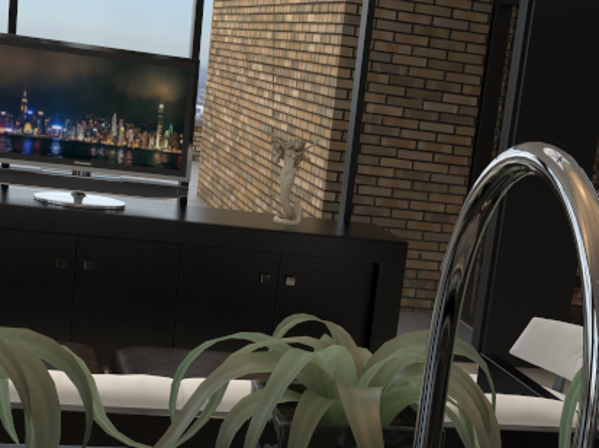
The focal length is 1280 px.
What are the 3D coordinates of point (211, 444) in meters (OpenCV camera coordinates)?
(-0.19, 0.48, 2.78)

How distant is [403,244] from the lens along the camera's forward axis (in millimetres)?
6155

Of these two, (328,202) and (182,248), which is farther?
(328,202)

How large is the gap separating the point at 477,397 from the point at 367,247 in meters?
5.04

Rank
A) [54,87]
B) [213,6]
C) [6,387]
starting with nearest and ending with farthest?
[6,387] < [54,87] < [213,6]

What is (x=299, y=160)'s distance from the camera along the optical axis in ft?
20.6

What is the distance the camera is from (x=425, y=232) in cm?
700

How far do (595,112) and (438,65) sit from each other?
0.90 meters

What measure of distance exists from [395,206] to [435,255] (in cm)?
36

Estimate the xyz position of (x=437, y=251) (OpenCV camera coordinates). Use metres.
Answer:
(0.75, 0.15, 7.03)

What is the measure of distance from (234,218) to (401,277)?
85 centimetres

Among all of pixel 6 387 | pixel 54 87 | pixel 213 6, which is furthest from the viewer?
pixel 213 6

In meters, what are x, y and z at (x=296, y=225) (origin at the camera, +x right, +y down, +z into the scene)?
(-0.01, 0.01, 6.28)

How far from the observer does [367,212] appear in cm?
692

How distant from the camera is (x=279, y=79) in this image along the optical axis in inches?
265

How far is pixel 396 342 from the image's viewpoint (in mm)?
1196

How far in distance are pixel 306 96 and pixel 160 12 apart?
2.70ft

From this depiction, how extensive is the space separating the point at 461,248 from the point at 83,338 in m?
5.28

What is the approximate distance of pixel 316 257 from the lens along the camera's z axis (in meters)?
6.08

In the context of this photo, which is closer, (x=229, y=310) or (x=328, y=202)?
(x=229, y=310)

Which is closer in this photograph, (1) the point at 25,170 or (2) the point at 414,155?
(1) the point at 25,170

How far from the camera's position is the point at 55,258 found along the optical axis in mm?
5923

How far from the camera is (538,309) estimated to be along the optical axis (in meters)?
7.10
